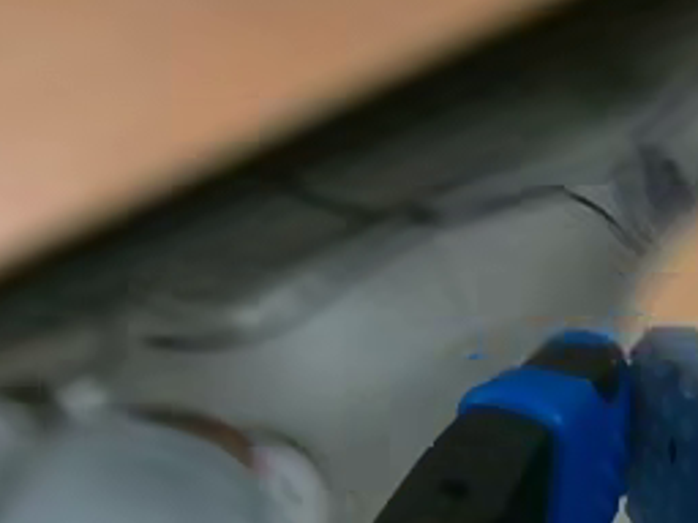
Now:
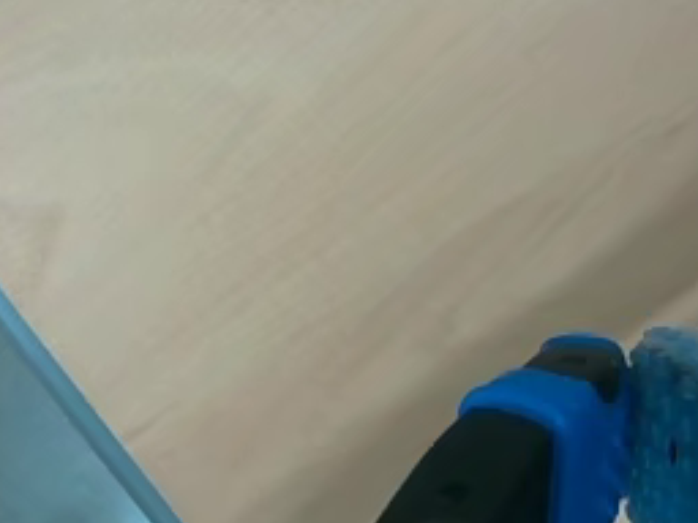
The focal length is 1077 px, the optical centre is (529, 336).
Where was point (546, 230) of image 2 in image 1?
out of view
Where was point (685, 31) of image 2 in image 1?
out of view
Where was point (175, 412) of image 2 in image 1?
out of view
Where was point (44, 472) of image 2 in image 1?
out of view
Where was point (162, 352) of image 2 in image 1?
out of view
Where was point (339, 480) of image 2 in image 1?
out of view
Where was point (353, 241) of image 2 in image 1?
out of view
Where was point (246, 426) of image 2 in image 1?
out of view
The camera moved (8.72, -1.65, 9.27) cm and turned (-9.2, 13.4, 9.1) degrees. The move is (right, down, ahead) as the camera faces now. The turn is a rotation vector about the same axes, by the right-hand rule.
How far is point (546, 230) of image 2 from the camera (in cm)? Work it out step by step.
In image 1: out of view, so can't triangulate
Depth by eye ≈ 28.3 cm
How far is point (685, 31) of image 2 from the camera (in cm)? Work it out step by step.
In image 1: out of view, so can't triangulate
Depth by eye ≈ 27.4 cm
